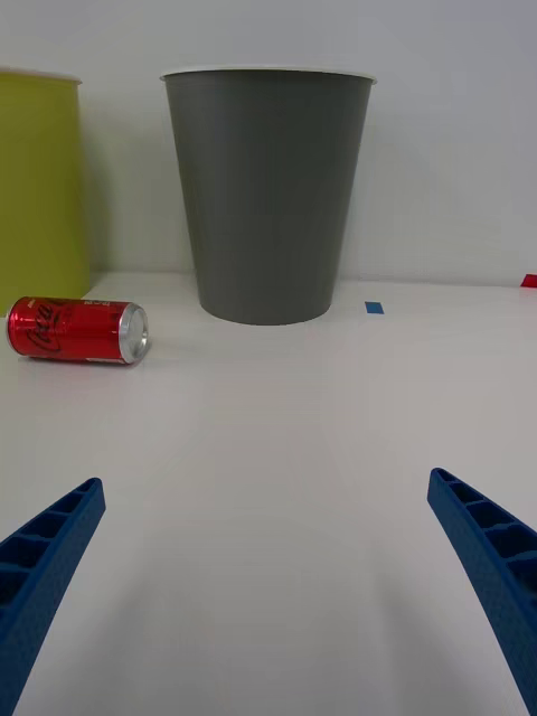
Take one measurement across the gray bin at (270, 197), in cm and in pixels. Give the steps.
Actual size ≈ 22.8 cm
Opposite edges: (267, 69), (267, 324)
Size in pixels = 324 - 69 = 255 px
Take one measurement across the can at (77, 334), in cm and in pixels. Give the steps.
Actual size ≈ 5.4 cm
Opposite edges: (76, 363), (79, 299)
Size in pixels = √((79 - 76)² + (363 - 299)²) = 64 px
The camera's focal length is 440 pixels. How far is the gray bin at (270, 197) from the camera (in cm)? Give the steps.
Distance from the camera = focal length × actual size / size in pixels = 440 × 22.8 / 255 = 39.3 cm
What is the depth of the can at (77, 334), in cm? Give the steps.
Distance from the camera = focal length × actual size / size in pixels = 440 × 5.4 / 64 = 37.1 cm
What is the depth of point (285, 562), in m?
0.21
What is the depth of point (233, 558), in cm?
21.4
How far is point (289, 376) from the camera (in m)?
0.37
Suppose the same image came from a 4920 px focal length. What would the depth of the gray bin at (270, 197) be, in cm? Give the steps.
Distance from the camera = focal length × actual size / size in pixels = 4920 × 22.8 / 255 = 439.9 cm
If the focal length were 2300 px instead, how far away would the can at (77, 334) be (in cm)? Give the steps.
Distance from the camera = focal length × actual size / size in pixels = 2300 × 5.4 / 64 = 194.1 cm
